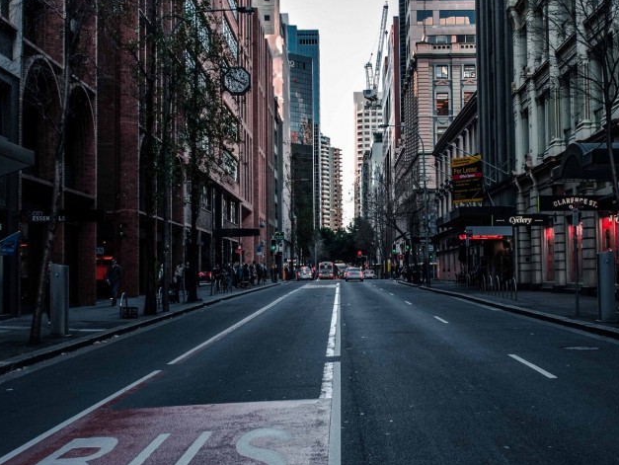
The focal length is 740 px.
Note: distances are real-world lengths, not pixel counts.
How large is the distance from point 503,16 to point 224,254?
110 ft

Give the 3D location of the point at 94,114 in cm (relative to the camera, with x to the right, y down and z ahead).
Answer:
(-902, -498, 3168)

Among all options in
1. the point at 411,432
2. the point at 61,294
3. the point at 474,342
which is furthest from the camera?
the point at 61,294

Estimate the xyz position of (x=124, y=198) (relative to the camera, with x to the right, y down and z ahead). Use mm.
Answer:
(-8987, -1640, 36789)

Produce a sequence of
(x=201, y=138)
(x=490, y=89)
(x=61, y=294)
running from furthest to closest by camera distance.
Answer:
1. (x=490, y=89)
2. (x=201, y=138)
3. (x=61, y=294)

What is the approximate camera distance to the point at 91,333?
18.7 meters

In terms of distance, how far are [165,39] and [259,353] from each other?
1513 centimetres

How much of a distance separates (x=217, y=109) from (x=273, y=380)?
63.4 feet

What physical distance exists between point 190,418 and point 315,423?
1464 mm

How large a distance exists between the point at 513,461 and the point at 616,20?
2315 centimetres

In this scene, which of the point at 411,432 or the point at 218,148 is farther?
the point at 218,148

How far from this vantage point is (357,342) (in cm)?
1539

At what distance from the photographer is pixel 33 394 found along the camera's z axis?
416 inches

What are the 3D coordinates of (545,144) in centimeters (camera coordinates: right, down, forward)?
(1222, -455, 3795)

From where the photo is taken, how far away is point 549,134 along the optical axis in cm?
3707

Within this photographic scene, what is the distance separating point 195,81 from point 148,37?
9.08 ft

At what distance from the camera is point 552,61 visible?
116 feet

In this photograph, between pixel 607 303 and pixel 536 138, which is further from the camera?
pixel 536 138

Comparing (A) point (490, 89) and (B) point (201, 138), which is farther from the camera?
(A) point (490, 89)

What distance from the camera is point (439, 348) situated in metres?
14.0

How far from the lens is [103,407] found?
923 centimetres

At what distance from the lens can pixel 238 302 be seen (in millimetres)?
34027

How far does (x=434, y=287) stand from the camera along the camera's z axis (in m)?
48.3
